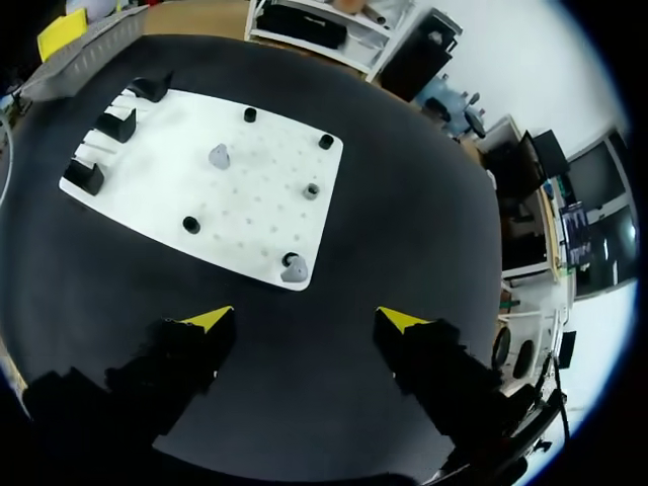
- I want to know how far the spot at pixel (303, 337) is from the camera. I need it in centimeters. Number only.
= 15.8
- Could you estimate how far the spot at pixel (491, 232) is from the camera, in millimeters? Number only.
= 296
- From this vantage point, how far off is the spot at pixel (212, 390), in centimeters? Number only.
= 12.4
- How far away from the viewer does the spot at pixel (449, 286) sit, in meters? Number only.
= 0.222
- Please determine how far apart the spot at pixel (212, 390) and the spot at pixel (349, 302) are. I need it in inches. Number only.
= 5.5
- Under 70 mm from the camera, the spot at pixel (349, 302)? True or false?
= False.
